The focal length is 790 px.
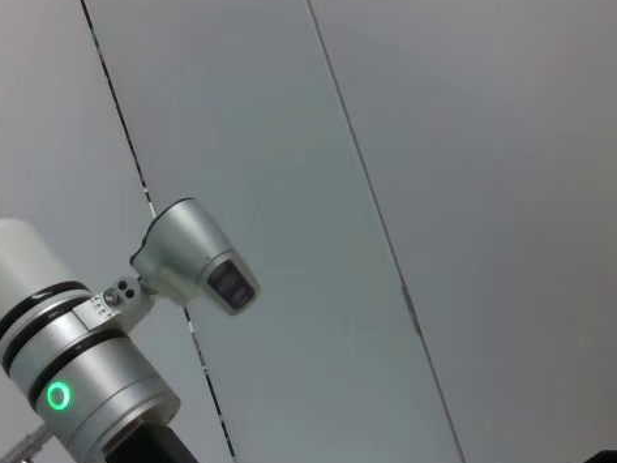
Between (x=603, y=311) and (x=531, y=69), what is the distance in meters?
0.186

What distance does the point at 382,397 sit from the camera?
781 mm

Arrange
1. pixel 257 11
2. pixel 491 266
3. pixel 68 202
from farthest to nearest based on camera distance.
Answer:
1. pixel 68 202
2. pixel 257 11
3. pixel 491 266

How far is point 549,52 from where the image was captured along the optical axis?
580 millimetres

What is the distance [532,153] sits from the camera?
60.4 centimetres

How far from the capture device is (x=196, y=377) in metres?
1.029

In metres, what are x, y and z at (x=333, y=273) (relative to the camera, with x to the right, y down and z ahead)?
(0.025, 0.043, 0.804)

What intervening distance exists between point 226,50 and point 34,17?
0.315 meters

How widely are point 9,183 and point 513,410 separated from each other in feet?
2.114

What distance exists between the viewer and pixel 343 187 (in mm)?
769

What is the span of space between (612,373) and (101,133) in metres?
0.719

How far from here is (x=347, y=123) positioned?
74.9 cm

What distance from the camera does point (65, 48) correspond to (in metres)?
1.048

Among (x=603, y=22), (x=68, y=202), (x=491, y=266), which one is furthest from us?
(x=68, y=202)

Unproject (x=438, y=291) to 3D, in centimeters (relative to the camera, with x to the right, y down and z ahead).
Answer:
(11.6, 5.3, 69.9)

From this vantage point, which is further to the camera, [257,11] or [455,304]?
[257,11]

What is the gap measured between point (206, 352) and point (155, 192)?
0.221 meters

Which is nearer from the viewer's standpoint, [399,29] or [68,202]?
[399,29]

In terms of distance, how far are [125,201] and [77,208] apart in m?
0.066

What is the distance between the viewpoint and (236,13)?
2.777ft

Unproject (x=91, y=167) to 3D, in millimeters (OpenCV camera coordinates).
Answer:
(-279, -82, 1029)

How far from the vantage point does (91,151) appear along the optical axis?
1.035 meters
